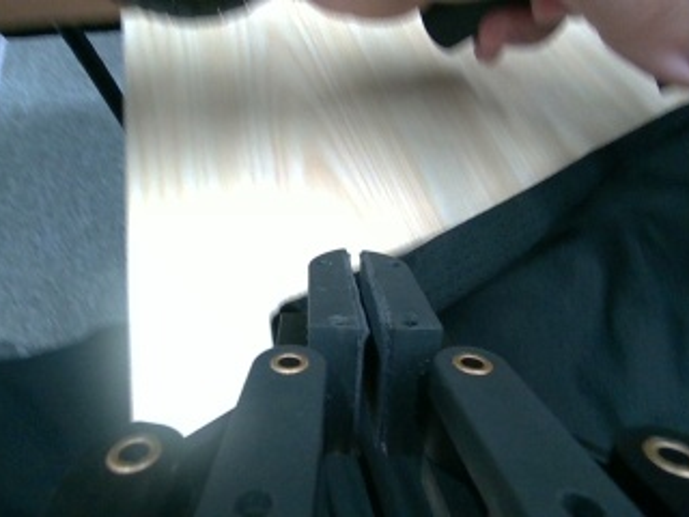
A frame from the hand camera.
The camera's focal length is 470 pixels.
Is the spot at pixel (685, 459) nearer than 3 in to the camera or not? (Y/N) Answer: Y
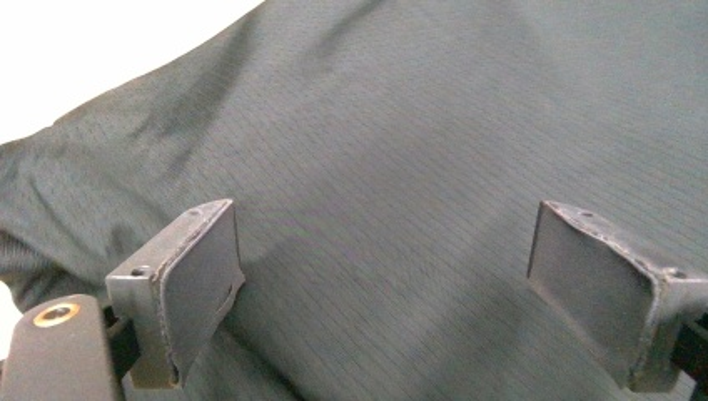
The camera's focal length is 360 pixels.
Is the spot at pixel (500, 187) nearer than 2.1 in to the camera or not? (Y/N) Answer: N
